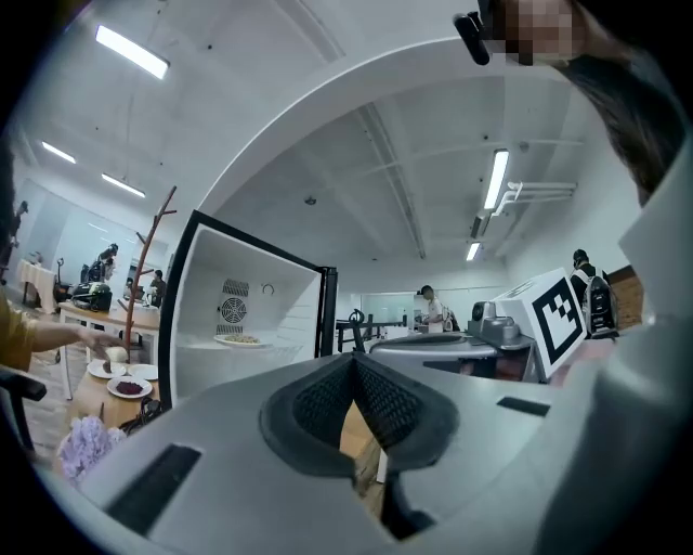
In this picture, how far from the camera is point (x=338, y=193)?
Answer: 113.5 in.
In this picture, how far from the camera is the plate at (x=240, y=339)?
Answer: 12.6 in.
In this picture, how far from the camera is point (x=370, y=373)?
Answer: 3.4 in.
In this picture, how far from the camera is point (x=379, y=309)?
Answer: 221.6 in.
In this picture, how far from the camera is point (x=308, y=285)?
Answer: 20.8 in.
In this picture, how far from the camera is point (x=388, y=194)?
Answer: 111.6 in.
